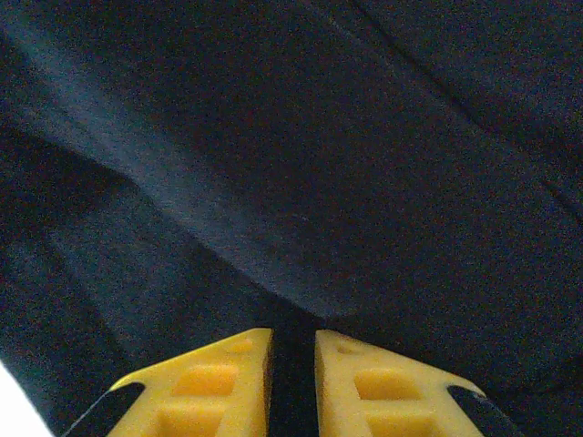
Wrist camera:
Along the optical axis, what's the offset from the spot at pixel (230, 411) to the spot at pixel (120, 377)? No need to be exact. Tell me briefly.
=> My estimate is 6 cm.
Can you tell if the spot at pixel (447, 227) is closer to the camera than the spot at pixel (108, 200)? Write 1 for yes and 0 for no.
=> 1
Quick one: depth of the spot at pixel (534, 179)? No need to be exact. Tell me briefly.
=> 11 cm from the camera.
So how far away from us is the spot at pixel (247, 284) in this picture? No need to be exact. Tell me briefly.
=> That's 12 cm.
